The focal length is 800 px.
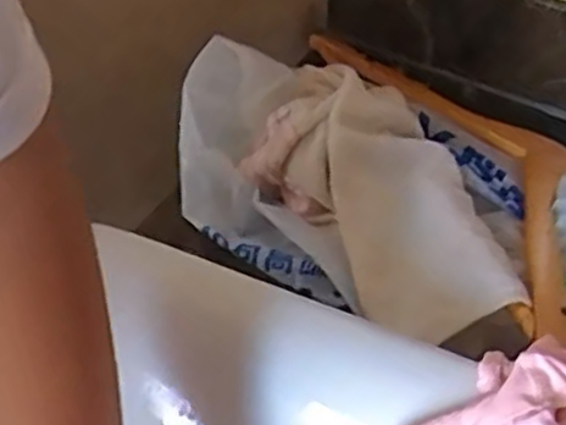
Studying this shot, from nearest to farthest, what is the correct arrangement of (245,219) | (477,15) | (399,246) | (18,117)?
(18,117) < (399,246) < (245,219) < (477,15)

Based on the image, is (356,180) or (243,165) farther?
(243,165)

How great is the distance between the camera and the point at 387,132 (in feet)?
1.890

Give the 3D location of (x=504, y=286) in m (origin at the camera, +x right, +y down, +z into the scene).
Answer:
(0.129, 0.043, 0.458)

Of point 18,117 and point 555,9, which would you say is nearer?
point 18,117

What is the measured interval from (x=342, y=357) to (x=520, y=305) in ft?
0.374

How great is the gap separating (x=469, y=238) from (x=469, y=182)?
9.5cm

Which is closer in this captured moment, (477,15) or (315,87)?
(315,87)

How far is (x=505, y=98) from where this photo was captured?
0.710m

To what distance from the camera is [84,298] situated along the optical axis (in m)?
0.315

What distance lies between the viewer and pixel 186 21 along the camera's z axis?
0.698 metres

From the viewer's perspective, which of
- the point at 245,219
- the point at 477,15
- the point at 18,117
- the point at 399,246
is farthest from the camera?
the point at 477,15

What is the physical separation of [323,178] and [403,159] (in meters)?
0.057

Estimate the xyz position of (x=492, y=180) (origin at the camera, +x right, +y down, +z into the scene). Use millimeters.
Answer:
(157, -24, 587)

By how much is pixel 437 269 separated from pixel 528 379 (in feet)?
0.533

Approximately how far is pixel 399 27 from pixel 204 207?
0.926 ft

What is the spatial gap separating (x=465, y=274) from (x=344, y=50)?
337 mm

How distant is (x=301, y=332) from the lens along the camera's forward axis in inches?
16.28

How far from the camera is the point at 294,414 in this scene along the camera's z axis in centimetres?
41.4

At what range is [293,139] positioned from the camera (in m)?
0.570

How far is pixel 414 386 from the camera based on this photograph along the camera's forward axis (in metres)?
0.393

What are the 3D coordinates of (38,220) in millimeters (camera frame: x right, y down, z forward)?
(-87, 3, 301)

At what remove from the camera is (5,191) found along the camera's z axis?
0.957 ft
